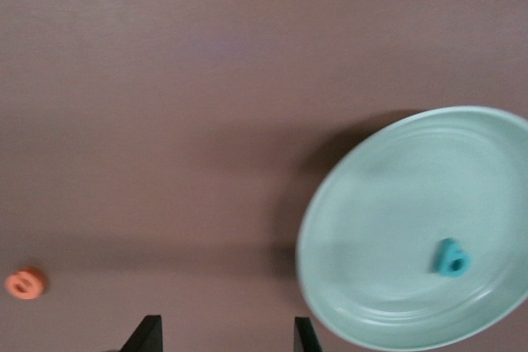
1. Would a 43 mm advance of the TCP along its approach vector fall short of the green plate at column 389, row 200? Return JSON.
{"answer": true}
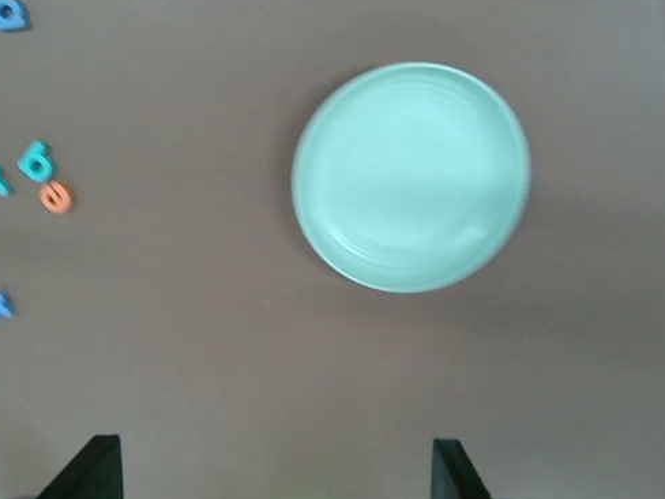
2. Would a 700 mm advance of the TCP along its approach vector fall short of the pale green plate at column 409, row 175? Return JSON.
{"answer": false}
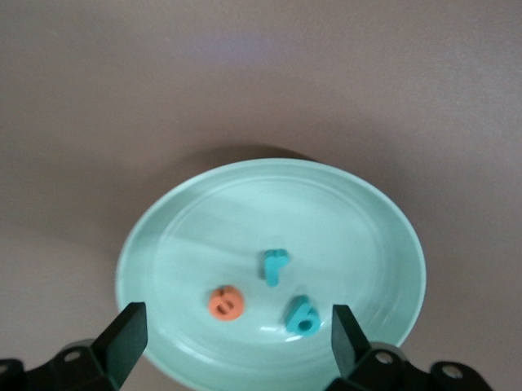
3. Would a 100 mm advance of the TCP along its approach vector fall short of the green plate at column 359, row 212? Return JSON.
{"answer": false}
